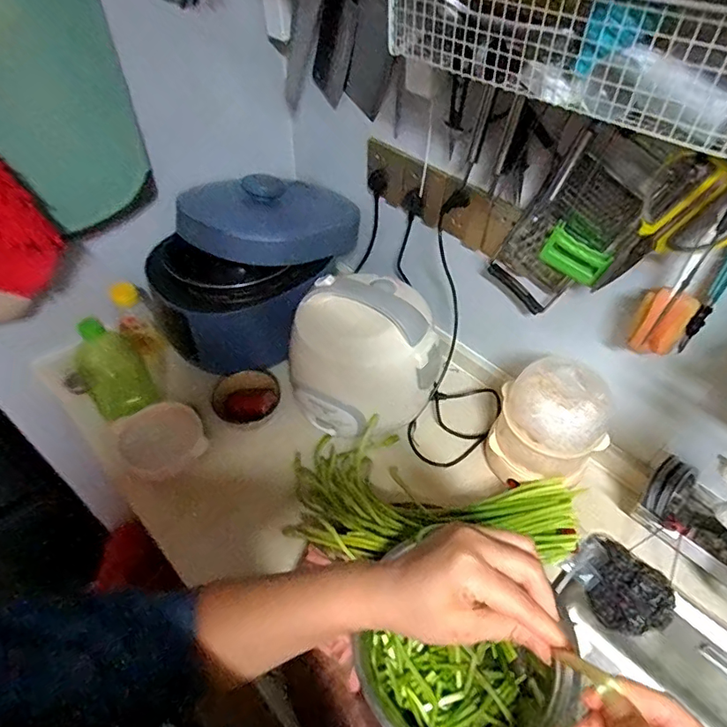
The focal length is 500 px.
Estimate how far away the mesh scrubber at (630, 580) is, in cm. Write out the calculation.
Opposite edges: (616, 541), (616, 631)
True span ≈ 12.6 cm
Span in pixels = 631 - 541 = 90 px
Distance = focal length * true span / span in pixels = 500 * 12.6 / 90 = 70.0 cm
